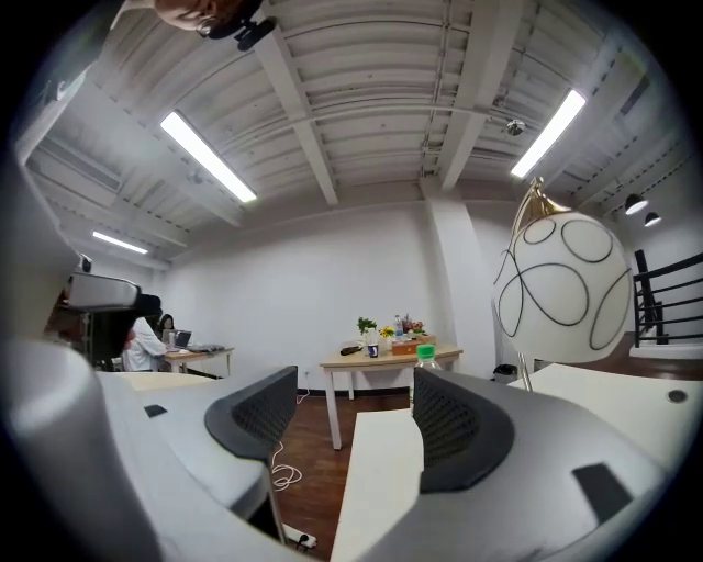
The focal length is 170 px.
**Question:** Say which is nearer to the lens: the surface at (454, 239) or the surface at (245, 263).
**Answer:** The surface at (454, 239).

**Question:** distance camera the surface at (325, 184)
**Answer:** About 1.93 metres.

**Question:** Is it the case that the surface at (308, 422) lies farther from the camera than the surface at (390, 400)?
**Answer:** No.

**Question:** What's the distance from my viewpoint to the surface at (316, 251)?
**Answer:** About 2.34 metres.

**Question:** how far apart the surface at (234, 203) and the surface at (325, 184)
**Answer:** About 1.66 metres.

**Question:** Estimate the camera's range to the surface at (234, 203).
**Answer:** About 2.26 metres.

